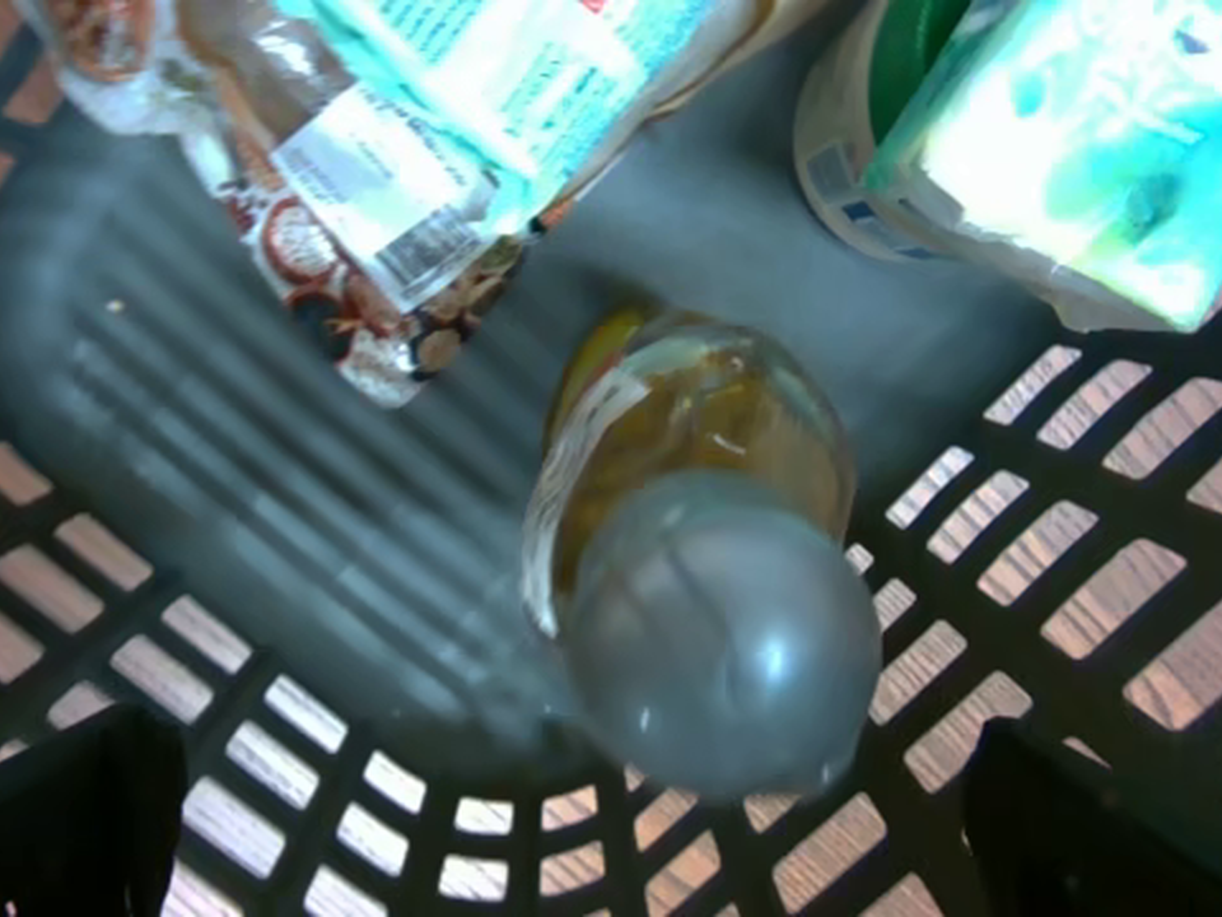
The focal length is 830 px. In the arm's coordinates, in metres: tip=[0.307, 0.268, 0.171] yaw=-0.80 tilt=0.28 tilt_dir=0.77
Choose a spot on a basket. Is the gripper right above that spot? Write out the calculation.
Basket: pixel (95, 510)
Spot straight below the gripper: (563, 483)
Error right in the picture ≈ -0.131 m
Error up in the picture ≈ -0.006 m
Picture right, in the arm's axes = (cos(yaw), sin(yaw)) = (cos(-0.80), sin(-0.80)) = (0.697, -0.717)
Picture up, in the arm's axes = (-sin(yaw), cos(yaw)) = (0.717, 0.697)
Move = error right * picture right + error up * picture up = -0.131 * (0.697, -0.717) + (-0.006) * (0.717, 0.697) = (-0.096, 0.090) m
Target = tip + move = (0.307, 0.268) + (-0.096, 0.090) = (0.211, 0.358) m
Length of the move = sqrt((-0.096)^2 + 0.090^2) = 0.132 m
Lined up (within 0.02 m)? 0.132 >= 0.02, so no
